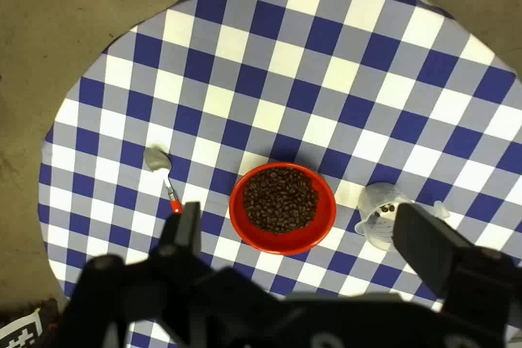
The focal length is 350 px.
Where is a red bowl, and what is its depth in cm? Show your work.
Position in the image: (292, 243)
Edges: (267, 252), (297, 164)
Size in the image = √((297 - 267)² + (252 - 164)²) = 93 px
True size ≈ 15.8 cm
Depth = focal length · true size / size in the image = 350 · 15.8 / 93 = 59.5 cm
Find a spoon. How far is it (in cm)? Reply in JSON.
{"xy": [157, 160], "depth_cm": 57.9}
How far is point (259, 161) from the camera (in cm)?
57.8
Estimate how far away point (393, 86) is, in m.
0.502
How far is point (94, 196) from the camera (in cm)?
65.9
